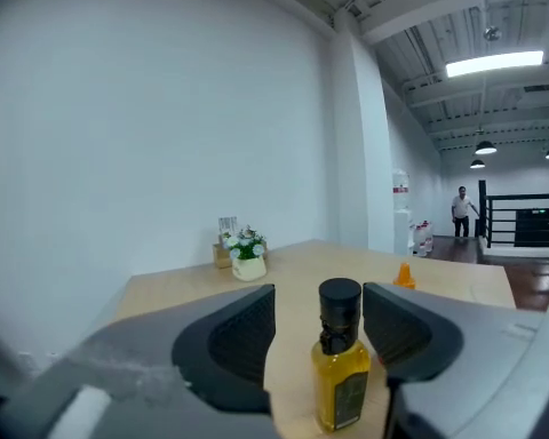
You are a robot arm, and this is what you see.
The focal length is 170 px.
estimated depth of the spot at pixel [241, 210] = 34.5 in.
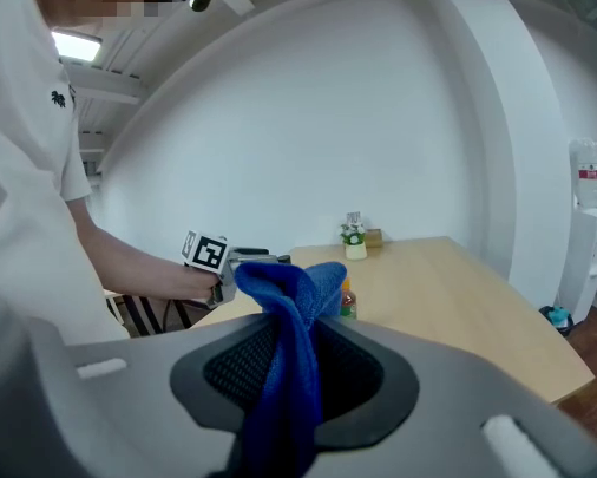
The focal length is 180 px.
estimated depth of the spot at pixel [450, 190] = 32.8 in.
